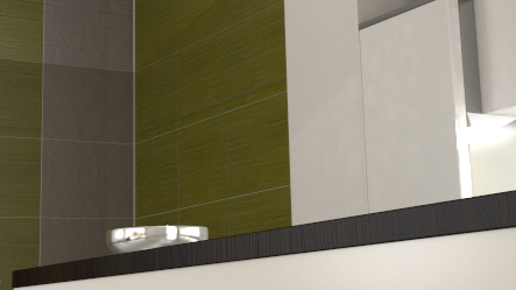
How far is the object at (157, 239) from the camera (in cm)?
318.7
